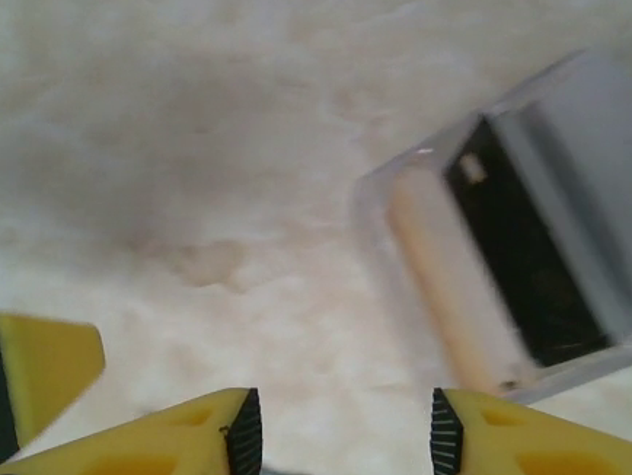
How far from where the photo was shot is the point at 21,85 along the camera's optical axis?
0.38 m

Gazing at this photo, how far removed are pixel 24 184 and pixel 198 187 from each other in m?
0.13

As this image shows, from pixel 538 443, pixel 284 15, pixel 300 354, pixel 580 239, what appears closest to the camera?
pixel 538 443

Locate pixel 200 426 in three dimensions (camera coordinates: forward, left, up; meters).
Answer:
(0.079, 0.015, -0.025)

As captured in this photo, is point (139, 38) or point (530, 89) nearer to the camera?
point (530, 89)

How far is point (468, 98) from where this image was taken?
0.27 meters

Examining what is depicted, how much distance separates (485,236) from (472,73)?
0.330ft

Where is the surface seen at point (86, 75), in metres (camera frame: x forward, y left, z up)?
(0.364, 0.145, 0.103)

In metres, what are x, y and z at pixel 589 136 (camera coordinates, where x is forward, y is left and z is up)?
(0.184, -0.091, 0.034)

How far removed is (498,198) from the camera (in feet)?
0.68

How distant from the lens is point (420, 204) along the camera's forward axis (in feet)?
0.70

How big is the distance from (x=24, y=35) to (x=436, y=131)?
0.30 meters

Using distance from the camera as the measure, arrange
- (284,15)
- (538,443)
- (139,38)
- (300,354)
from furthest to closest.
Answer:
(139,38) → (284,15) → (300,354) → (538,443)

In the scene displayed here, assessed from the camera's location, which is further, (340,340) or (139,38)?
(139,38)

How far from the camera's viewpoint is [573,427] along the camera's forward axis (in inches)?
2.95

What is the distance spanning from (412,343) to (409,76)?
0.13 m

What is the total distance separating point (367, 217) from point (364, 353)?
6.4cm

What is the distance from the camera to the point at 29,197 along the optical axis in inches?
14.30

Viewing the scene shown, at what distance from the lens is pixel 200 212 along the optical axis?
1.035 feet

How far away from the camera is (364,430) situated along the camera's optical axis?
26.4 centimetres

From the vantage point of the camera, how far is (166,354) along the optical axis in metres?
0.31

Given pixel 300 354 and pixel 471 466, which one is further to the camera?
pixel 300 354

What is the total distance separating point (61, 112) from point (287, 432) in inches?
9.56
